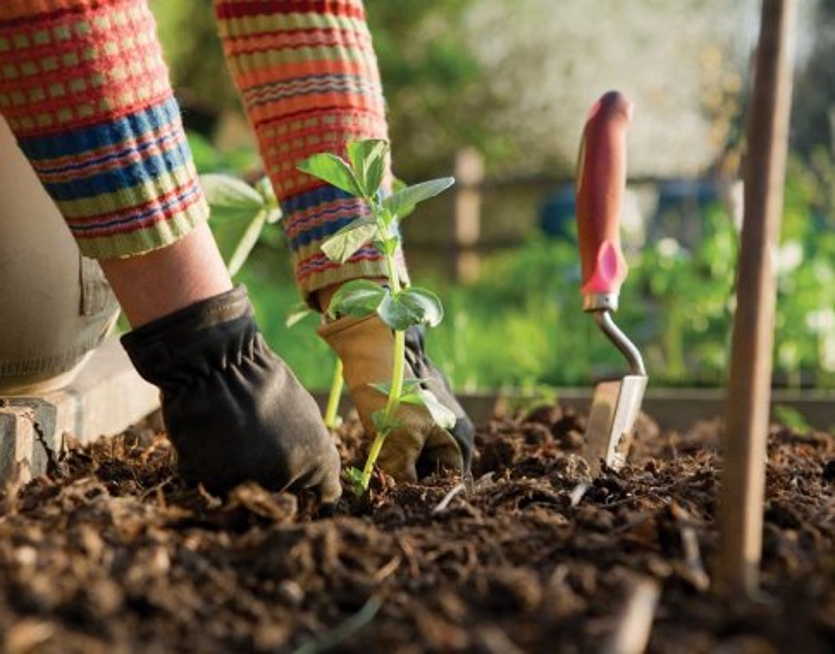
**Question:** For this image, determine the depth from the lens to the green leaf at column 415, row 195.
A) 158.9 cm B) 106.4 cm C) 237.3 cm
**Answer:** B

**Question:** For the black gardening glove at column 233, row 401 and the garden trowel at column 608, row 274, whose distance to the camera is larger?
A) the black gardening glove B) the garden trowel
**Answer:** B

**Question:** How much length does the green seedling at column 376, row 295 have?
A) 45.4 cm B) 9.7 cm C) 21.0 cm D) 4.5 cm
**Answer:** C

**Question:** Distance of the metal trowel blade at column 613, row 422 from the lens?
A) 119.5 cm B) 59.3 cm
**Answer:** A

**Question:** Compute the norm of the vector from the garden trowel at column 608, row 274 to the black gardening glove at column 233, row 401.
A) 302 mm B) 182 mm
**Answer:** A

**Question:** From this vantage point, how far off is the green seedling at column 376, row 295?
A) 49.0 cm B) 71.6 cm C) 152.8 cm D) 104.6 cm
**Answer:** D

